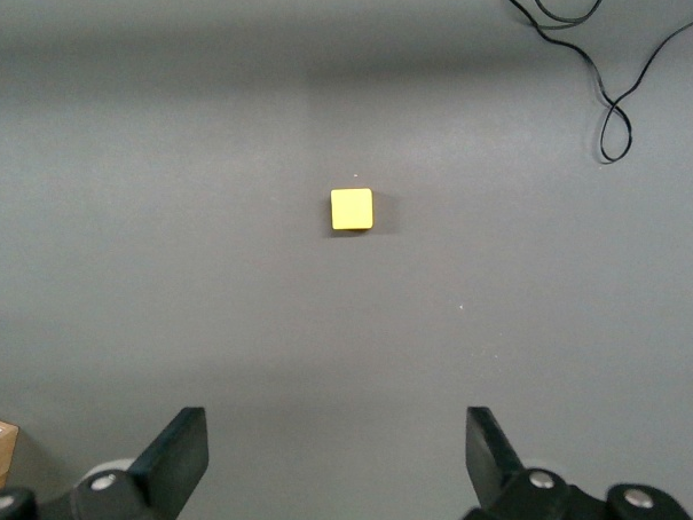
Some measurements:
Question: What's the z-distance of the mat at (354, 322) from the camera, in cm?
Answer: 63.0

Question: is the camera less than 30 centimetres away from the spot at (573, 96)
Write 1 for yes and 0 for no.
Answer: 0

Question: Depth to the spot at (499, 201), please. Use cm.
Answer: 59.7

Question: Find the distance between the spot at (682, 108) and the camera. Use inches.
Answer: 22.3

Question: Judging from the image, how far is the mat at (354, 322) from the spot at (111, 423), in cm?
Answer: 40.7

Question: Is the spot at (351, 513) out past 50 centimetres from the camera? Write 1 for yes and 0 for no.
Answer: 1

